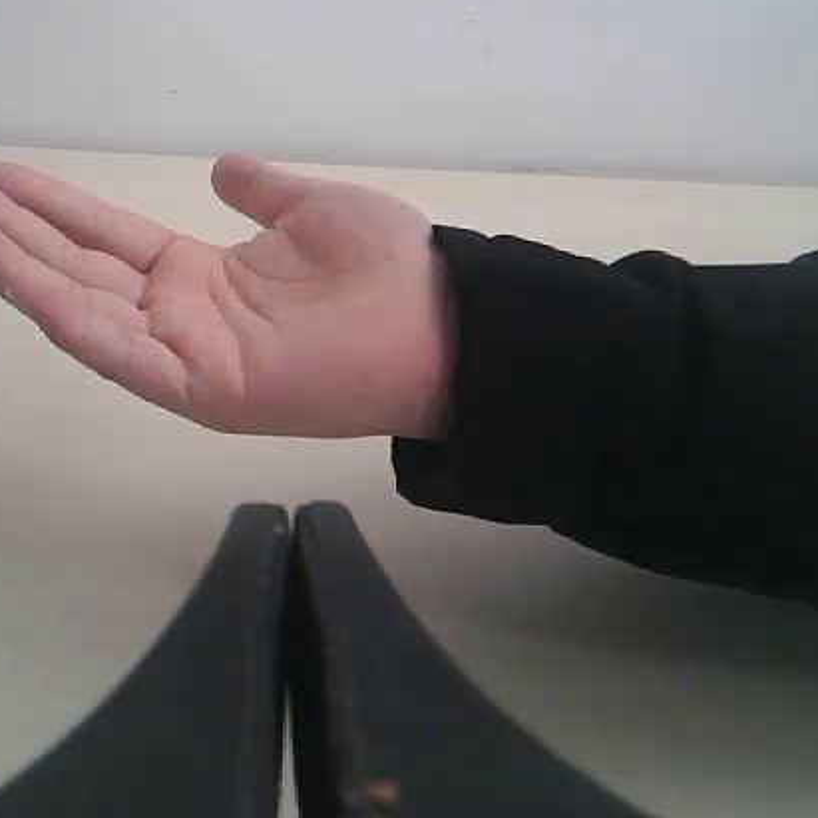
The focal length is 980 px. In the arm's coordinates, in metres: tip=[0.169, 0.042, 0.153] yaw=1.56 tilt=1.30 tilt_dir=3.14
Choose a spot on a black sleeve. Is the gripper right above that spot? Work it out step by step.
Black sleeve: at (685, 410)
Spot straight below the gripper: below the picture
Error right in the picture: about 0.103 m
Error up in the picture: about 0.112 m
Picture right, in the arm's axes = (cos(yaw), sin(yaw)) = (cos(1.56), sin(1.56)) = (0.011, 1.000)
Picture up, in the arm's axes = (-sin(yaw), cos(yaw)) = (-1.000, 0.011)
Move = error right * picture right + error up * picture up = 0.103 * (0.011, 1.000) + 0.112 * (-1.000, 0.011) = (-0.111, 0.104) m
New position = tip + move = (0.169, 0.042) + (-0.111, 0.104) = (0.058, 0.146) m
Distance to move = sqrt((-0.111)^2 + 0.104^2) = 0.152 m
Lined up (within 0.02 m)? 0.152 >= 0.02, so no
